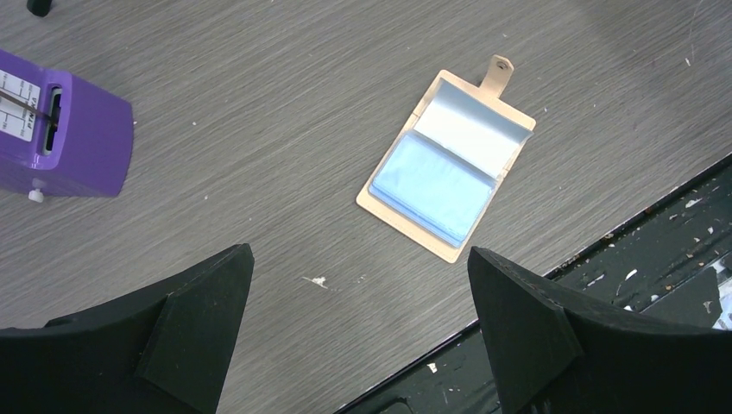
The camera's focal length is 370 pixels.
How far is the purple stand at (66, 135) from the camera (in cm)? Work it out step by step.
Real size ≈ 10.4 cm
Edges: (66, 72), (66, 196)
Size in pixels = 196 − 72 = 124 px
Depth = focal length × real size / size in pixels = 370 × 10.4 / 124 = 31.0 cm
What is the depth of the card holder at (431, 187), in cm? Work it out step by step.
Real size ≈ 17.3 cm
Edges: (403, 233), (512, 65)
Size in pixels = √((512 − 403)² + (233 − 65)²) = 200 px
Depth = focal length × real size / size in pixels = 370 × 17.3 / 200 = 32.0 cm
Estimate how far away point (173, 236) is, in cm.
33.0
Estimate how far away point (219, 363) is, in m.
0.117
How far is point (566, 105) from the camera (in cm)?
36.0
